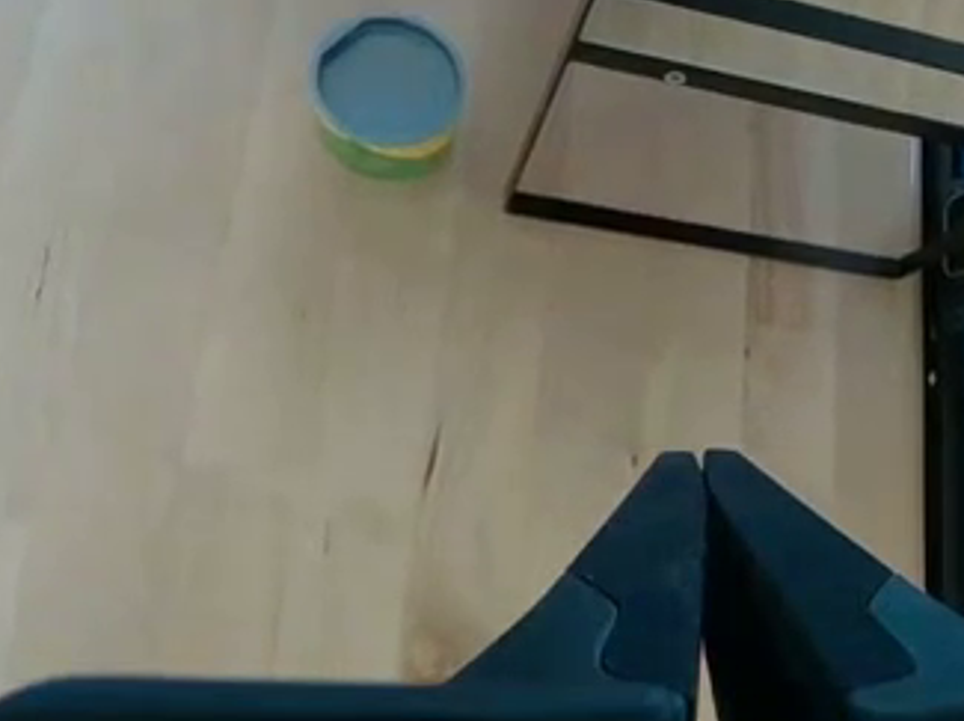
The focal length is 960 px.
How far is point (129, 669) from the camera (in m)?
0.359
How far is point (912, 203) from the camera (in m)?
0.507
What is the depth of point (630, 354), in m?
0.444
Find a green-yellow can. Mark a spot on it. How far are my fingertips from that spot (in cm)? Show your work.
Where the fingertips would meet: at (691, 492), depth ≈ 11.0 cm
Green-yellow can: at (387, 66), depth ≈ 41.8 cm
Ahead = object depth - fingertip depth = 41.8 - 11.0 = 30.8 cm
Right of the fingertips ≈ -10.4 cm
Down from the fingertips ≈ -13.1 cm
Total distance = √(ahead² + right² + down²) = √(30.8² + (-10.4)² + (-13.1)²) = 35.0 cm
